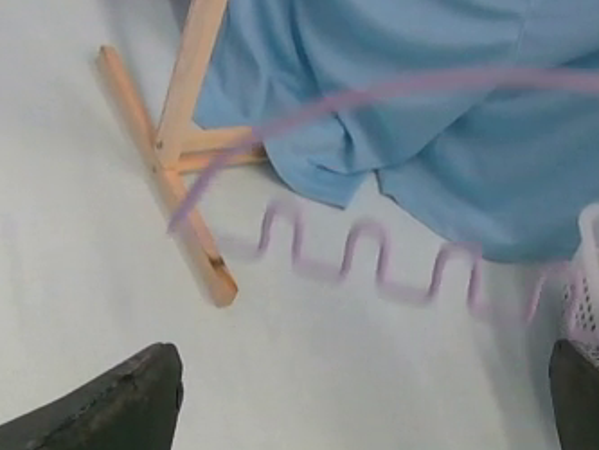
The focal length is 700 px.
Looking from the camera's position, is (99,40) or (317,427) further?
(99,40)

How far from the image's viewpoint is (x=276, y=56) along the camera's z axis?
2.246 ft

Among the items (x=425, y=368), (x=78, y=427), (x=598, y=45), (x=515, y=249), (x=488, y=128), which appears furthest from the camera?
(x=515, y=249)

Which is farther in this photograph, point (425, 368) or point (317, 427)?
point (425, 368)

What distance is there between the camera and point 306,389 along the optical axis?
543 millimetres

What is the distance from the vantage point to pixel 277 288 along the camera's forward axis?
592 mm

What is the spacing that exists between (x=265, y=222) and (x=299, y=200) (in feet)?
0.179

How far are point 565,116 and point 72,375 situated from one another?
442 mm

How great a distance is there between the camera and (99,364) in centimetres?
50.4

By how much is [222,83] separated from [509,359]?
15.04 inches

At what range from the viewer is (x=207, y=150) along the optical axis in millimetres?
627

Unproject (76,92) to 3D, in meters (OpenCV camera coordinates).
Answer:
(-0.195, -0.115, 0.650)

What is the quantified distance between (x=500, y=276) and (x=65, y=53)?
463 millimetres

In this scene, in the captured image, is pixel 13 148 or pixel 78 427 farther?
pixel 13 148

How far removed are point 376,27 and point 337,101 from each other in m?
0.078

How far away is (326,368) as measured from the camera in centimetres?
56.1

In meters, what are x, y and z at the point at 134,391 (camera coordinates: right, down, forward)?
(-0.028, 0.029, 0.122)

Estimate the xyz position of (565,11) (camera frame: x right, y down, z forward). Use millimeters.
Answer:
(209, -168, 545)

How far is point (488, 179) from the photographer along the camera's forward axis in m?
0.670

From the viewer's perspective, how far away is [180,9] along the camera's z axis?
30.28 inches

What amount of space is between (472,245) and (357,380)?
0.212 m

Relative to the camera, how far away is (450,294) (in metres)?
0.655

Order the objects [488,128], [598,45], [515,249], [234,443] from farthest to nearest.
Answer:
[515,249] > [488,128] > [598,45] > [234,443]
